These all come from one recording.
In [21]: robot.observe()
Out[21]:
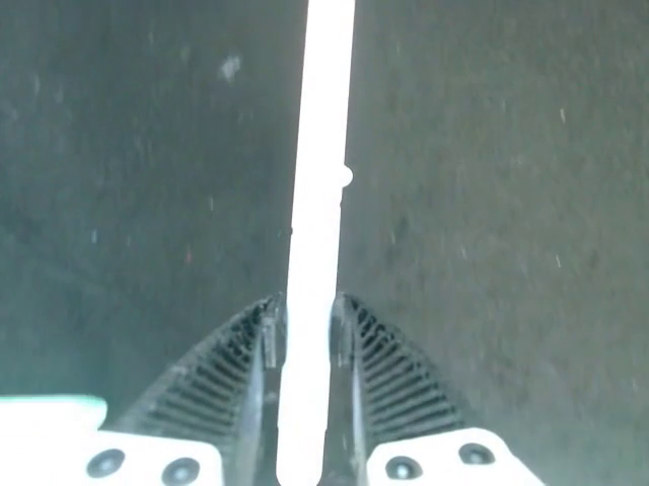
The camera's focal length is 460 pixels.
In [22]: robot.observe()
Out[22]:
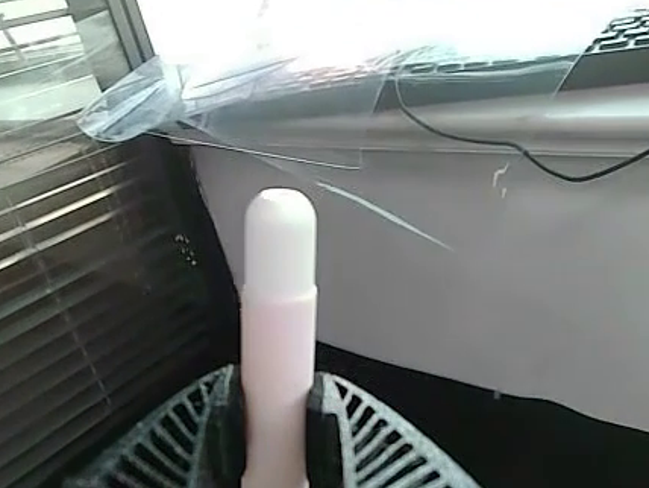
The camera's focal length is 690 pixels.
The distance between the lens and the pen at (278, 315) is thirteen centimetres.
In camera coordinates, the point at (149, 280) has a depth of seventy-one centimetres.
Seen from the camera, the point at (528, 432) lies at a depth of fifty-nine centimetres.
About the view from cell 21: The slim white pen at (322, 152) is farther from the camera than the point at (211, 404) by five centimetres.
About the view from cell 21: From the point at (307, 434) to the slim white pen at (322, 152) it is eight centimetres.
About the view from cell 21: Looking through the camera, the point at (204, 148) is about nineteen centimetres away.
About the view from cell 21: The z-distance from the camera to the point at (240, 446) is nine centimetres.
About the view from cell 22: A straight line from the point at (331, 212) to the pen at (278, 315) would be forty-seven centimetres long.
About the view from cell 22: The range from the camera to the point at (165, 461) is ten centimetres.
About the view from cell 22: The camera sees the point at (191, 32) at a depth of sixty-five centimetres.
